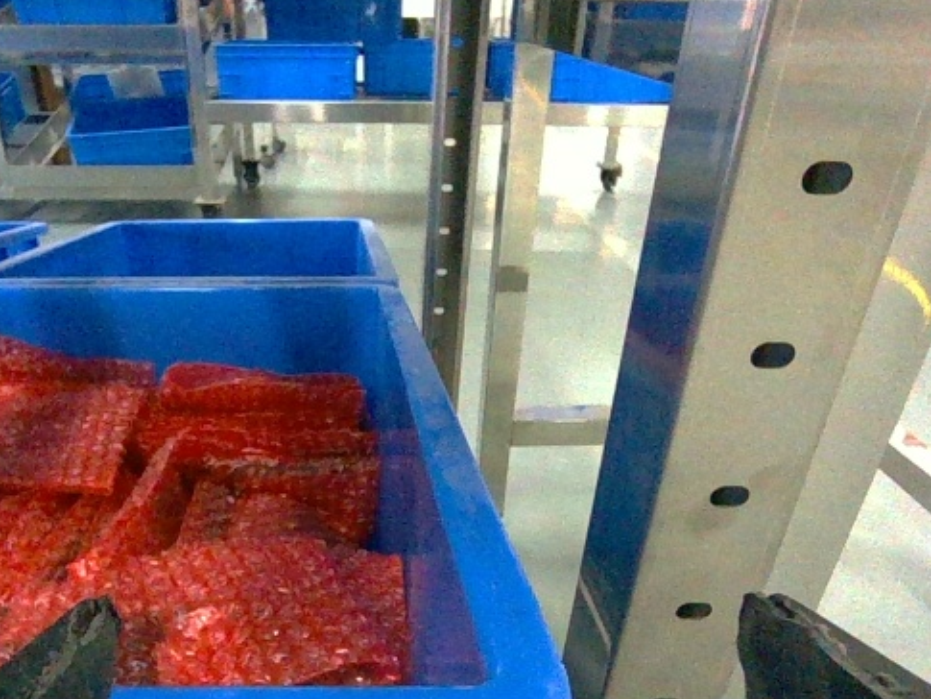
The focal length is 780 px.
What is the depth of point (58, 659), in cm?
8.4
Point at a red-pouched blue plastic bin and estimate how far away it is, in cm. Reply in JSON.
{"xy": [254, 252], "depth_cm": 102.1}
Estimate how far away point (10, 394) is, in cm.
52.0
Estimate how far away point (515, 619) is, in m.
0.181
